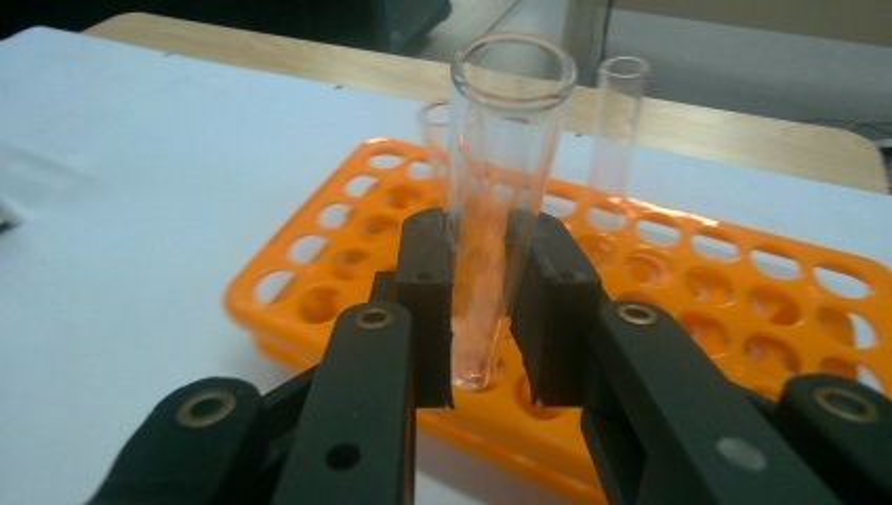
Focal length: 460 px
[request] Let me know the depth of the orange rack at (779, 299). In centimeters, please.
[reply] 17.1 cm.
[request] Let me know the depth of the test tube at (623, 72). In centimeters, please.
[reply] 15.2 cm.
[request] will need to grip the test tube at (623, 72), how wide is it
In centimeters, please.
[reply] Around 1.4 cm across.
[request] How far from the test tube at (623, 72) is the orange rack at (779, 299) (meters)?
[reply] 0.104 m or so.
